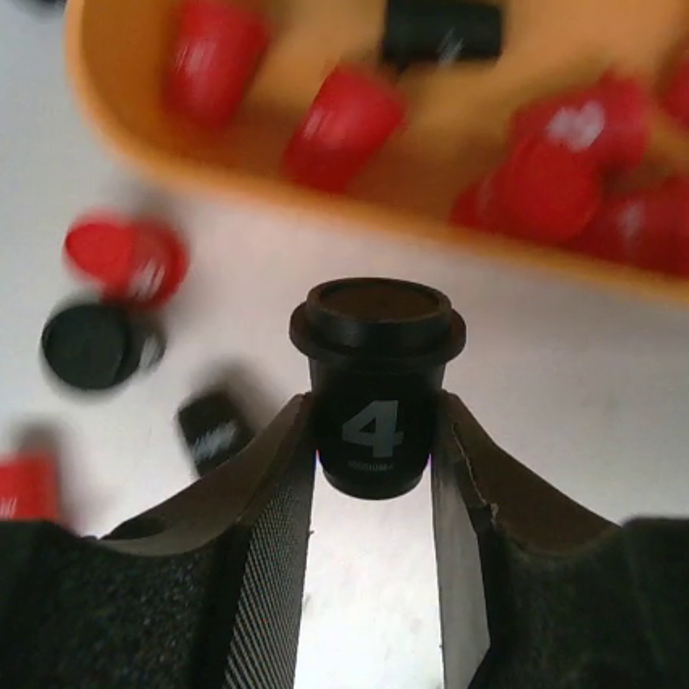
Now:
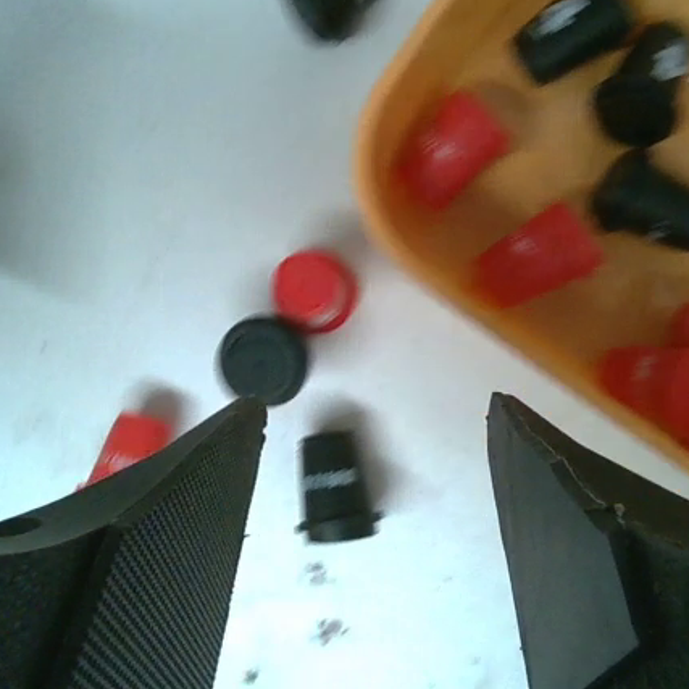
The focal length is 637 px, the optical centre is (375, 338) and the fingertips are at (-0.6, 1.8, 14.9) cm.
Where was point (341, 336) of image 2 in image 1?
[187, 298]
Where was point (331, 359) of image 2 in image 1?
[186, 324]
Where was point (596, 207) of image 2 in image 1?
[384, 57]
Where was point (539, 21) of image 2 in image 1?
out of view
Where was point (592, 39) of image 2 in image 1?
out of view
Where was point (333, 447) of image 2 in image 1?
[209, 409]
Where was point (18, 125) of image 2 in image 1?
out of view
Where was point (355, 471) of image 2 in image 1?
[236, 423]
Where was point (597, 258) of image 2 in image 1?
[402, 106]
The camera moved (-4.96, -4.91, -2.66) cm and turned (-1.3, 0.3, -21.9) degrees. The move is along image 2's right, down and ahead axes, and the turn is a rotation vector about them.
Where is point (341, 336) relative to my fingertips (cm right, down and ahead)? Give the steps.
In image 1: (187, 298)
Lens distortion: small
With the camera's turn undone = (187, 298) rotated by (1.3, -0.3, 21.9) degrees = (214, 216)
Shift in x = 214 - 341 = -127 px
Pixels from centre = 214 - 375 = -161 px
Depth = (focal length × move right - pixels from centre × move ahead) / shift = (637 × (-4.96) - (-161) × (-2.66)) / (-127) = (-3159.52 - 428.26) / (-127) = -3587.78 / (-127) = 28.3 cm
Right of the camera = (x - centre x) × depth / focal length = (341 - 375) × 28.3 / 637 = -1.5 cm
Down from the camera = (y - centre y) × depth / focal length = (336 - 338) × 28.3 / 637 = -0.1 cm
Offset = (right, down, depth) - fingertips = (-1.5, -0.1, 28.3) - (-0.6, 1.8, 14.9) = (-0.9, -1.9, 13.4) cm
Between the fingers? no
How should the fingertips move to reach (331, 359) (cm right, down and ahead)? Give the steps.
In image 1: (186, 324)
Lens distortion: small
With the camera's turn undone = (186, 324) rotated by (1.3, -0.3, 21.9) degrees = (204, 239)
Shift in x = 204 - 331 = -127 px
Pixels from centre = 204 - 375 = -171 px
Depth = (focal length × move right - pixels from centre × move ahead) / shift = (637 × (-4.96) - (-171) × (-2.66)) / (-127) = (-3159.52 - 454.86) / (-127) = -3614.38 / (-127) = 28.5 cm
Right of the camera = (x - centre x) × depth / focal length = (331 - 375) × 28.5 / 637 = -2.0 cm
Down from the camera = (y - centre y) × depth / focal length = (359 - 338) × 28.5 / 637 = 0.9 cm
Offset = (right, down, depth) - fingertips = (-2.0, 0.9, 28.5) - (-0.6, 1.8, 14.9) = (-1.4, -0.9, 13.6) cm
Between the fingers? no
